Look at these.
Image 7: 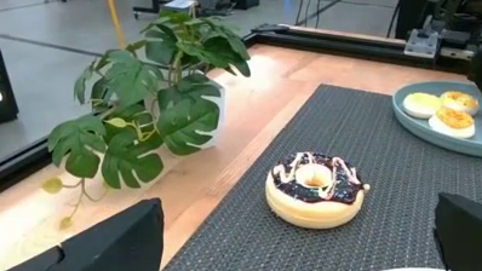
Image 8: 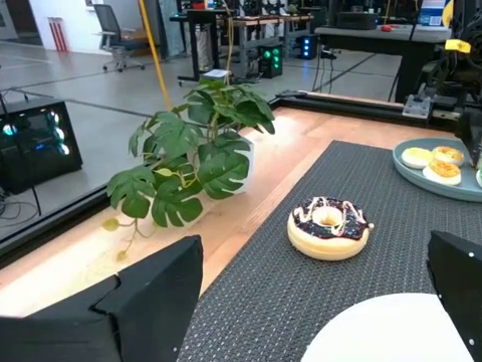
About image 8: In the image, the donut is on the right.
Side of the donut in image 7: right.
